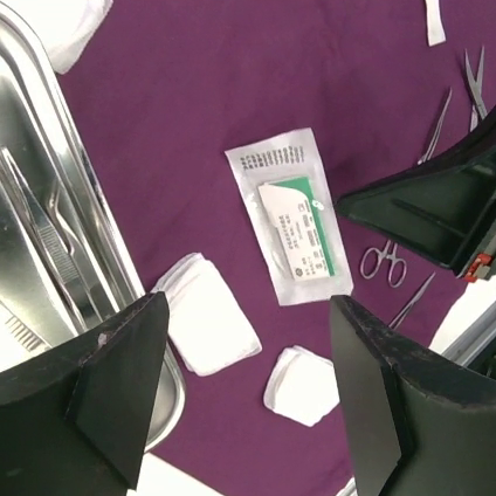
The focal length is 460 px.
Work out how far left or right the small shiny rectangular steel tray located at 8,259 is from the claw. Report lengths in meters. Laterally, the small shiny rectangular steel tray located at 8,259 lies away from the gripper tips by 0.128 meters to the left.
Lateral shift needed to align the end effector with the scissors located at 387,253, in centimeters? For the fingers to line up with the scissors located at 387,253, the hand should shift 11.9 centimeters to the right.
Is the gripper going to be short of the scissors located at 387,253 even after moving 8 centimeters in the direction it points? Yes
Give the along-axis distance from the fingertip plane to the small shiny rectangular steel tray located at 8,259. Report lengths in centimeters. Only counting the approach direction, the small shiny rectangular steel tray located at 8,259 is forward of the fingertip plane by 6.5 centimeters.
